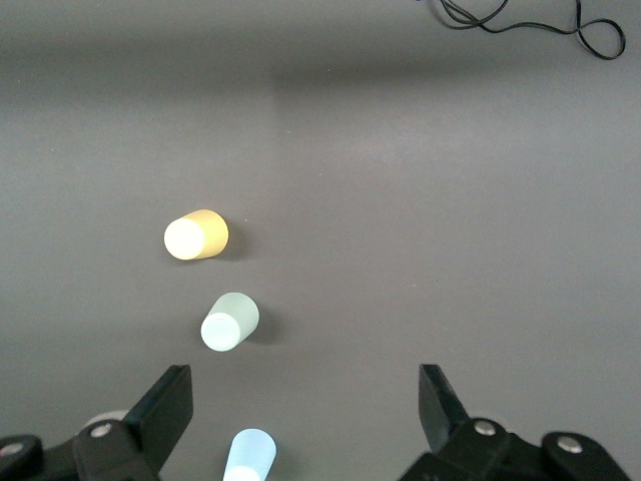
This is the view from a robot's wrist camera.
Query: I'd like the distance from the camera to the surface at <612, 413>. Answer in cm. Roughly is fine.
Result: 63 cm.
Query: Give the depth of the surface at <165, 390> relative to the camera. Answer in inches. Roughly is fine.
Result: 5 in.
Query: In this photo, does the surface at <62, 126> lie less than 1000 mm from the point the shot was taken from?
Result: Yes.
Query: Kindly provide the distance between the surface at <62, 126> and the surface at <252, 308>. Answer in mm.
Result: 412 mm.
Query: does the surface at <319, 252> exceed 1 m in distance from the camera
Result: No.
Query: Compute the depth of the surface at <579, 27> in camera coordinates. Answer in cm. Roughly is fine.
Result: 56 cm.
